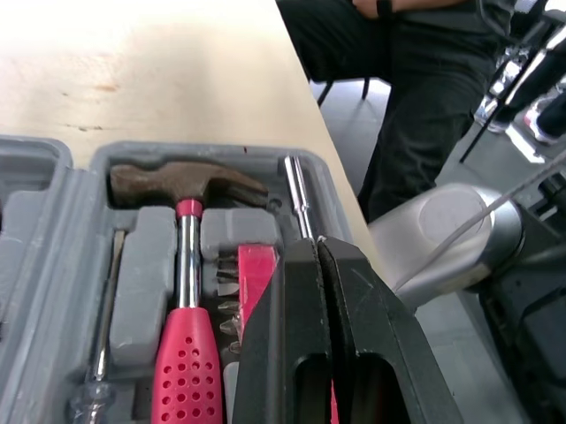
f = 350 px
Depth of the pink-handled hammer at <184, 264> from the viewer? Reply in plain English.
The distance from the camera to the pink-handled hammer at <184, 264> is 141 mm.

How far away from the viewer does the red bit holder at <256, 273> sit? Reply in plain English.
Measured from the camera, the red bit holder at <256, 273> is 140 mm away.

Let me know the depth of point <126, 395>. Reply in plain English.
In camera coordinates, point <126, 395> has a depth of 114 mm.

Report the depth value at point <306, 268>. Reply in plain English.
In this image, the depth of point <306, 268> is roughly 75 mm.

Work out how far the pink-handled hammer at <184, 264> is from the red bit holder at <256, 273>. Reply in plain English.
Going straight from the pink-handled hammer at <184, 264> to the red bit holder at <256, 273> covers 29 mm.

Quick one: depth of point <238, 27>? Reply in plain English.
The distance between the camera and point <238, 27> comes out to 304 mm.

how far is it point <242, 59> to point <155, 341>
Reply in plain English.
The actual distance between point <242, 59> and point <155, 341> is close to 224 mm.

